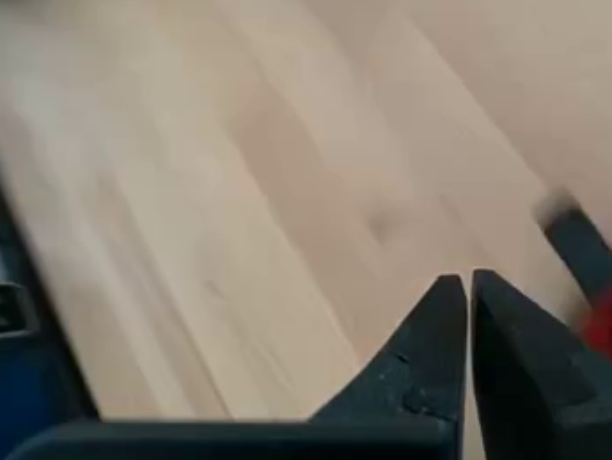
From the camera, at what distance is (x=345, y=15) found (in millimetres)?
361

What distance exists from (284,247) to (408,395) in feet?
1.008

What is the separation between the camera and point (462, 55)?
32.0 cm

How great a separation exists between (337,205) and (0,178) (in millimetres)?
301

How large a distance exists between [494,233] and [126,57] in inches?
11.99

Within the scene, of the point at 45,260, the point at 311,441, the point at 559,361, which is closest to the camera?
the point at 311,441

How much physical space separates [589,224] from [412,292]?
4.10 inches

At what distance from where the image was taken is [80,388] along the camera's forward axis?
0.442 m

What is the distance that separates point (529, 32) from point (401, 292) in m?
0.164

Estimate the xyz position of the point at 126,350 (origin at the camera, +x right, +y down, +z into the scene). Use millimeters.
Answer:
(-119, 82, 423)

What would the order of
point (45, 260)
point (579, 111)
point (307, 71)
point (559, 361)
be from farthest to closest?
point (45, 260), point (307, 71), point (579, 111), point (559, 361)

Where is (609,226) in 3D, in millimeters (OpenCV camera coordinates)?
(155, -1, 273)

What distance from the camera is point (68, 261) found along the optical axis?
45.9 cm

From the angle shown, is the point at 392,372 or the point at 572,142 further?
the point at 572,142

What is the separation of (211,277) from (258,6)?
0.185m

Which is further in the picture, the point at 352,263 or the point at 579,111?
the point at 352,263

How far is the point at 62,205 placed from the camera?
1.532ft

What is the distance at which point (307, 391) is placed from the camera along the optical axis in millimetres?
351

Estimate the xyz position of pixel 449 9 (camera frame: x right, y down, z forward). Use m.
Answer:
(0.085, -0.131, 0.326)

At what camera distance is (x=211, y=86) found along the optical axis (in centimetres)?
40.8

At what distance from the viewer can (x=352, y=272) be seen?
0.344m

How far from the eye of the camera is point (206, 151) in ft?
1.329

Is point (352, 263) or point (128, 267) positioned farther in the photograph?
point (128, 267)
